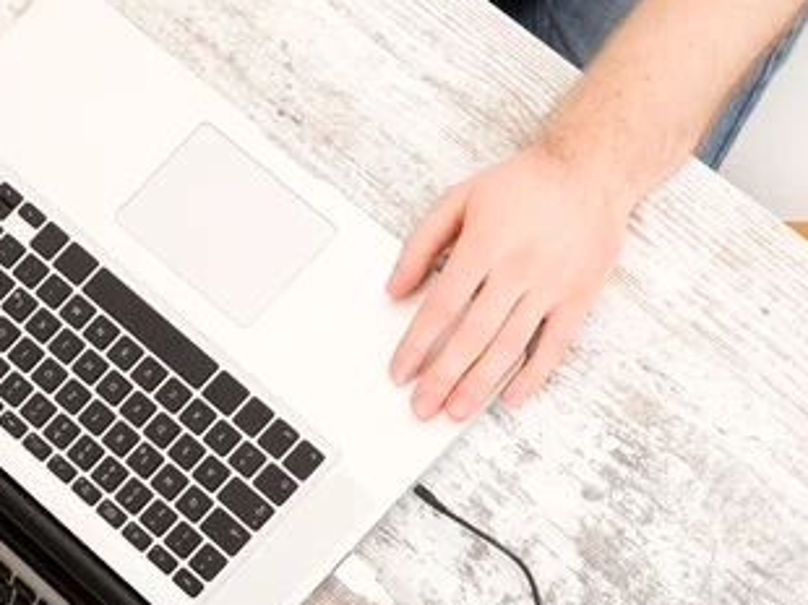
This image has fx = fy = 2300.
**Question:** How far away does the surface at <652, 275> sit from the point where this was shot?
**Answer:** About 4.3 ft.

**Question:** Distance of the laptop keyboard at pixel <92, 384> from the lens?
**Answer:** About 4.3 ft.

**Question:** How far from the camera would you say the open laptop at pixel <27, 397> is?
**Answer:** About 4.3 ft.

**Question:** Guess how far the surface at <598, 535> is from the lens.
**Answer:** About 4.3 ft.

**Question:** Compute the depth of the laptop key at pixel <149, 329> in camera coordinates.
**Answer:** About 4.3 ft.

**Question:** How far is the surface at <759, 444> from me, looking through this camera?
**Answer:** About 4.3 ft.

**Question:** Tell me the distance from the camera to the surface at <525, 126>.
**Answer:** About 4.4 ft.

